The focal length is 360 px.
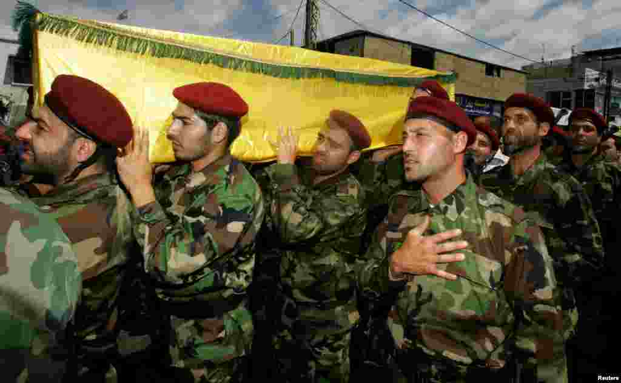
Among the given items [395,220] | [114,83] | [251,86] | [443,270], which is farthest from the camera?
[251,86]

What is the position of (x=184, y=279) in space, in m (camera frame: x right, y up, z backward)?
(-0.61, -0.42, -1.72)

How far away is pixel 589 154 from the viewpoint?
16.7 ft

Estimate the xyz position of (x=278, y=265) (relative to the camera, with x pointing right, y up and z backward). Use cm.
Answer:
(-27, -62, -299)

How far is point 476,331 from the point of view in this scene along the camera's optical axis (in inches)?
61.4

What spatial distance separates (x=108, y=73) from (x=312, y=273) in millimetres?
1936

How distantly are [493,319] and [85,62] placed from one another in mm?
2696

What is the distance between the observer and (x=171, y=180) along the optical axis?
8.00ft

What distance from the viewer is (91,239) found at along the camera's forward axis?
1.49 metres

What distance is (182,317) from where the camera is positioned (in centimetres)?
201

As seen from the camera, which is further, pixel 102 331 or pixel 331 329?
pixel 331 329

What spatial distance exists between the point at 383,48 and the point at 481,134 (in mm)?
19673

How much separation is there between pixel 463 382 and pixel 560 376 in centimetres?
37

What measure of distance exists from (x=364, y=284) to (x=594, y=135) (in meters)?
4.87

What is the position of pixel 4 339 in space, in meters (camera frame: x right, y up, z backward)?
(-0.58, -0.28, -0.67)

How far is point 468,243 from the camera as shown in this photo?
1612mm

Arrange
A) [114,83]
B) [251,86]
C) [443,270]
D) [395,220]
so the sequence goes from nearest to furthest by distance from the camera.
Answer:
1. [443,270]
2. [395,220]
3. [114,83]
4. [251,86]

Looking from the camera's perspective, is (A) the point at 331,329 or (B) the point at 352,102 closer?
(A) the point at 331,329

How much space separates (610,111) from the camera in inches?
1204

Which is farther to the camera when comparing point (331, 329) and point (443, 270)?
point (331, 329)

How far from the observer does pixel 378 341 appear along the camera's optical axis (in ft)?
7.82

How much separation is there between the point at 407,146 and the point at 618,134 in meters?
9.05

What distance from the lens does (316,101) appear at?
127 inches
